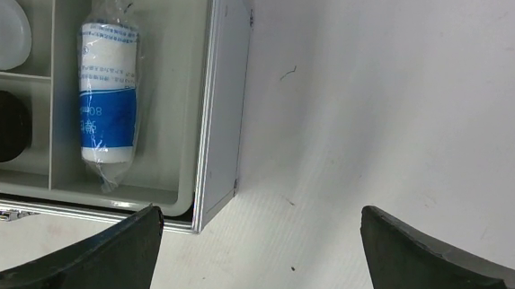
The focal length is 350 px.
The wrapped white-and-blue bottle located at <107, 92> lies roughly 12.5 centimetres from the fingertips.
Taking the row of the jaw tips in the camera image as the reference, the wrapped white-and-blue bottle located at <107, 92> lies above it.
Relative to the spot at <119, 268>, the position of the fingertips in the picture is higher.
